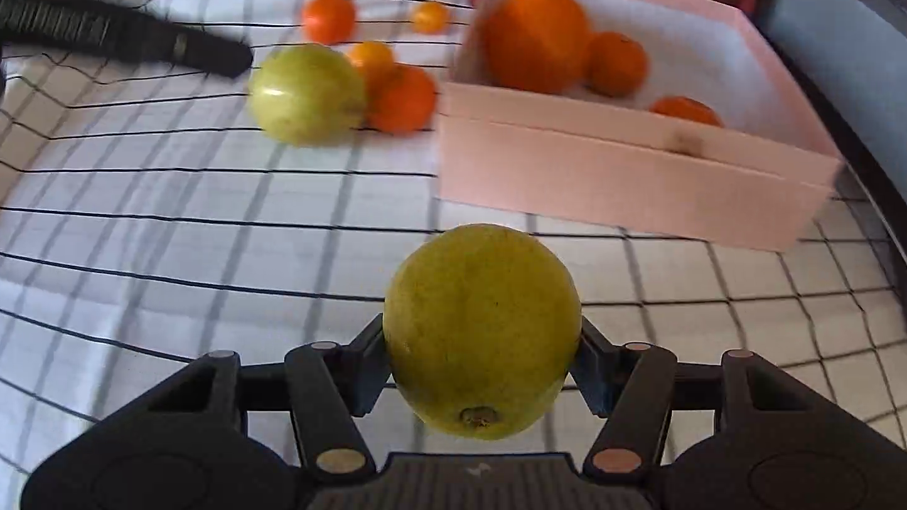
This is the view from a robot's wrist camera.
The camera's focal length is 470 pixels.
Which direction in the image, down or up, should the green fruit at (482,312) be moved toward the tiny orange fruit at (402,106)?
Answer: up
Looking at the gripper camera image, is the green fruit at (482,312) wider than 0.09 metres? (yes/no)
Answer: no
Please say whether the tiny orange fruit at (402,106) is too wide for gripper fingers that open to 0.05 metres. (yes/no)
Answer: no
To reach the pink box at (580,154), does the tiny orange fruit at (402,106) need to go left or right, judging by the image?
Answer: right
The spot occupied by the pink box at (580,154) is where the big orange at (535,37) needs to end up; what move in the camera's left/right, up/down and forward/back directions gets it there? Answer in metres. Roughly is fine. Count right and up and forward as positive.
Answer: (0.01, -0.08, -0.06)
